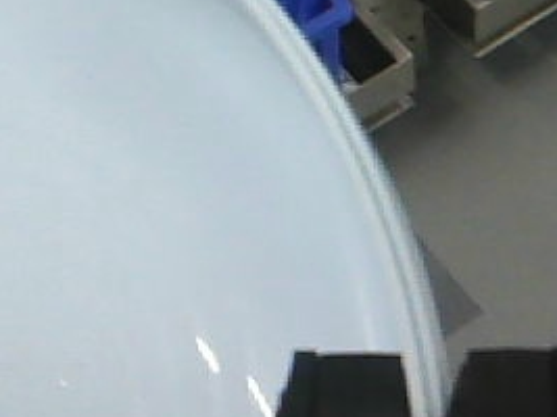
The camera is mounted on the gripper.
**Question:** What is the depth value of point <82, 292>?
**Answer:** 0.158m or so.

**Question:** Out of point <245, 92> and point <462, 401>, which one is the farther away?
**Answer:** Point <245, 92> is deeper.

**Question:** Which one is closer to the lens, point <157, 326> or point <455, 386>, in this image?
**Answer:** Point <455, 386>, by the look of it.

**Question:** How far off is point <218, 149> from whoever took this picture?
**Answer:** 0.143m.

